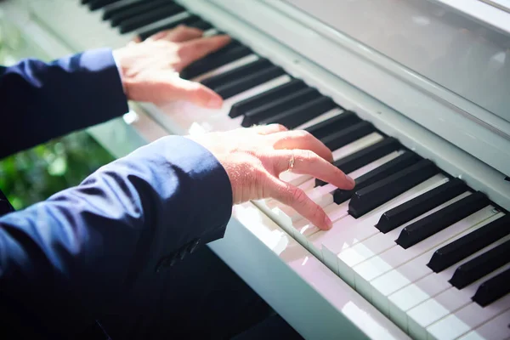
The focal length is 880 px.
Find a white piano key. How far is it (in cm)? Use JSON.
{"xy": [410, 253], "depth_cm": 78.3}
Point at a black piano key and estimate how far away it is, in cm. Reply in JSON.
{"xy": [441, 219], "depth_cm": 80.2}
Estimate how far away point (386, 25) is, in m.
0.871
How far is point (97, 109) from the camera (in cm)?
101.5
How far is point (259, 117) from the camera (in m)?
0.947
